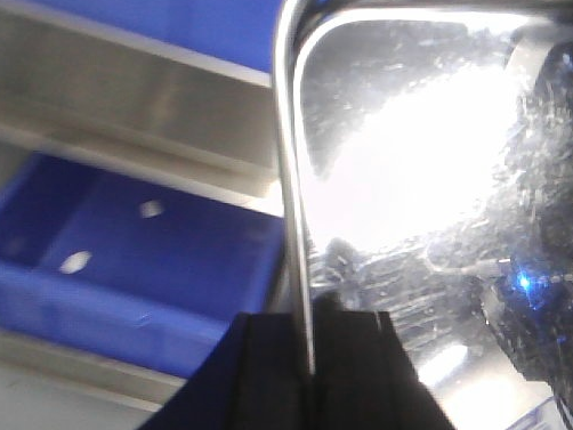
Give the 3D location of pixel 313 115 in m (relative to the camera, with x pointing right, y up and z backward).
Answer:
(0.007, 0.026, -0.145)

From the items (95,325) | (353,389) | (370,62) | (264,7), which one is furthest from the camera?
(95,325)

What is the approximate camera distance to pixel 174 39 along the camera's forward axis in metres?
0.339

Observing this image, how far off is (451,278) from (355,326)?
64 millimetres

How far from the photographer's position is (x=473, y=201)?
15.4cm

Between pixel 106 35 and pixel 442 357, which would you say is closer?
pixel 442 357

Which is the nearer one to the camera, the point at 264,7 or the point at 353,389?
the point at 353,389

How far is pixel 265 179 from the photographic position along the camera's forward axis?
0.405m

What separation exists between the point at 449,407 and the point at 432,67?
9.9 cm

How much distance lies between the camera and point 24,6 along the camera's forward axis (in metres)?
0.329

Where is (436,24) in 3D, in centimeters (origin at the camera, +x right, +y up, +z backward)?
(3.9, 5.0, -14.5)

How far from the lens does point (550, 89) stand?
0.150 metres

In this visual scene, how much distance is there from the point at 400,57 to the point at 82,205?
2.790ft

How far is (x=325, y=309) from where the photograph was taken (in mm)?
118

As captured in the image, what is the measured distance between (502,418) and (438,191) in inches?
2.96

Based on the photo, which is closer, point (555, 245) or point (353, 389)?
point (353, 389)

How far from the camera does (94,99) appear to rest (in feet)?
1.214

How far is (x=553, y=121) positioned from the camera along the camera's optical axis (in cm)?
15.2

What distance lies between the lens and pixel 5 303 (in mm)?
758

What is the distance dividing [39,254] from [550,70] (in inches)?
33.47

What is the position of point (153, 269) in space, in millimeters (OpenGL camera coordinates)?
(-191, -78, -824)

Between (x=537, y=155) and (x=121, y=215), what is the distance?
2.674ft

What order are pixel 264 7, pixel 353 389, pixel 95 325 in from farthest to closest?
pixel 95 325, pixel 264 7, pixel 353 389
